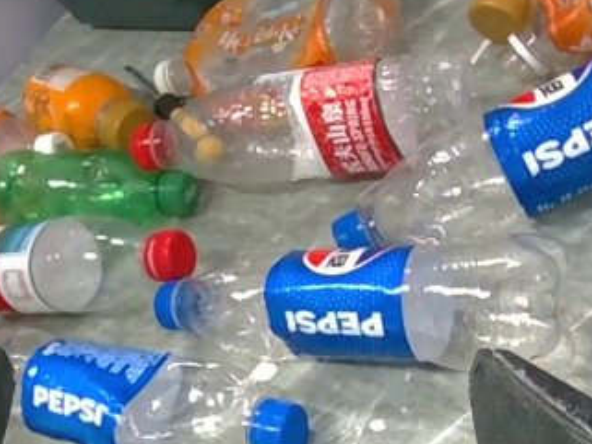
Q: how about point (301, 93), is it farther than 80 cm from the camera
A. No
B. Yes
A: A
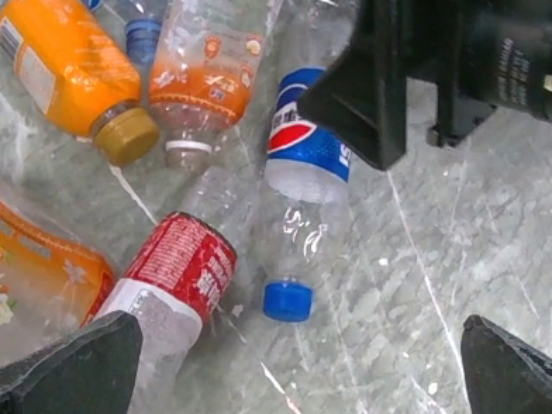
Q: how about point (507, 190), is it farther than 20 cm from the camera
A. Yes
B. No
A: A
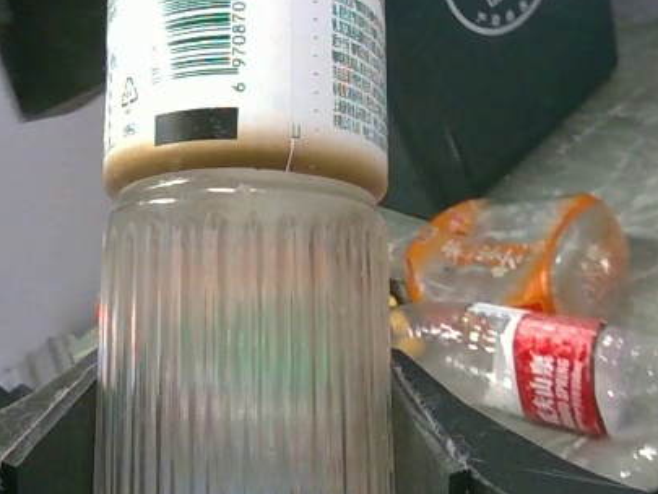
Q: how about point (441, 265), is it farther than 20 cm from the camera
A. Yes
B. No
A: A
